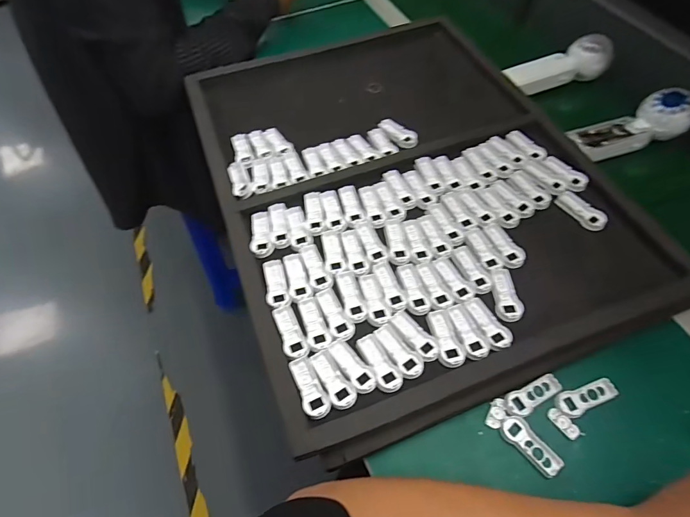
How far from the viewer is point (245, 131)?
543 millimetres

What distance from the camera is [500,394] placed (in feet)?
1.216

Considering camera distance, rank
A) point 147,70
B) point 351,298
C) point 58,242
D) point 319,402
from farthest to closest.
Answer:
point 58,242, point 147,70, point 351,298, point 319,402

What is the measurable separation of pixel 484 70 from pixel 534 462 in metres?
0.518

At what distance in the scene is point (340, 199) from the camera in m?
0.472

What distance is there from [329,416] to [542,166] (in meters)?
0.377

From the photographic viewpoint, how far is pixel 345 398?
0.346 m

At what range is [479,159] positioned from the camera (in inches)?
19.59

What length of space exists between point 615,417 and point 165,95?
69.8cm

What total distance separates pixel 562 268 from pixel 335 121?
0.337m

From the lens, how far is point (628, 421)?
355 millimetres

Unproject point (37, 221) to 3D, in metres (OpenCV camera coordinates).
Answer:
(-1.723, -0.200, 2.288)

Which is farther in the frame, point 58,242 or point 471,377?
point 58,242

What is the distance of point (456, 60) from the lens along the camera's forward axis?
60.6cm

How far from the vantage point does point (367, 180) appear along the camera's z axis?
0.484 metres

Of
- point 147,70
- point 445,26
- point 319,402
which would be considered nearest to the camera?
point 319,402

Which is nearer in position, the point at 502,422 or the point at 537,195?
the point at 502,422

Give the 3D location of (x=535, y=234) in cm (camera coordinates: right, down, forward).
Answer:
(20.6, -2.6, 43.0)

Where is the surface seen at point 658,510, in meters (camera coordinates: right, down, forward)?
(0.214, 0.172, 0.261)

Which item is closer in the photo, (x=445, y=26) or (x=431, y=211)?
(x=431, y=211)

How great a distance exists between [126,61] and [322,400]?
548 millimetres

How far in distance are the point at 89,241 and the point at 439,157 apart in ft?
7.086

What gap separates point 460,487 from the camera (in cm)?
30.0
